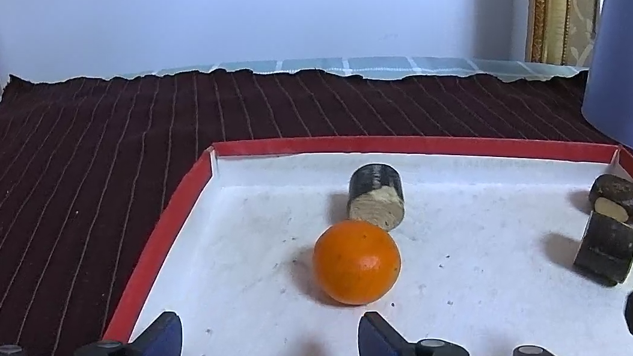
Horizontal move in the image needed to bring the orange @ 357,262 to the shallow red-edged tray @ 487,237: right.
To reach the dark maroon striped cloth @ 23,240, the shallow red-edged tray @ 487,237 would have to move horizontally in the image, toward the left.
